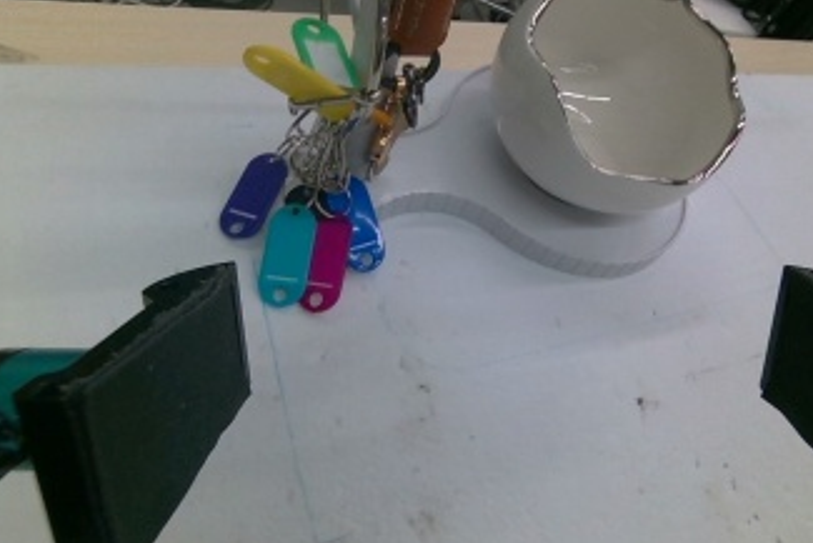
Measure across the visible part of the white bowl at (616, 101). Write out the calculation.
Real span ≈ 13.2 cm
Edge pixels: (516, 164), (704, 22)
Span in the image = √((704 - 516)² + (164 - 22)²) = 236 px
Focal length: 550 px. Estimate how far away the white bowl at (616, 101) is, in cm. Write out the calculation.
Depth = focal length · real span / span in the image = 550 · 13.2 / 236 = 30.8 cm
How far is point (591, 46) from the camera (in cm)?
32.0
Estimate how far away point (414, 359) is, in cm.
25.5
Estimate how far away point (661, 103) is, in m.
0.325
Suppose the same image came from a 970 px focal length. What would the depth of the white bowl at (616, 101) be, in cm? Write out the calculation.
Depth = focal length · real span / span in the image = 970 · 13.2 / 236 = 54.3 cm
